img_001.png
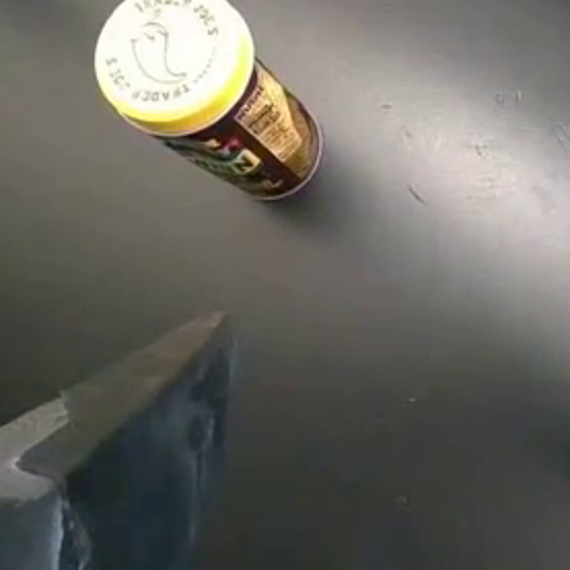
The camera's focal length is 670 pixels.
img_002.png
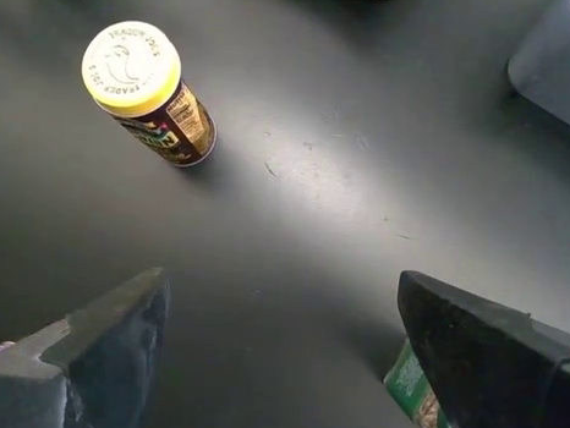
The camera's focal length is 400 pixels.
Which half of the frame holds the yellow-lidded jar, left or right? left
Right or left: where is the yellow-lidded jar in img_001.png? left
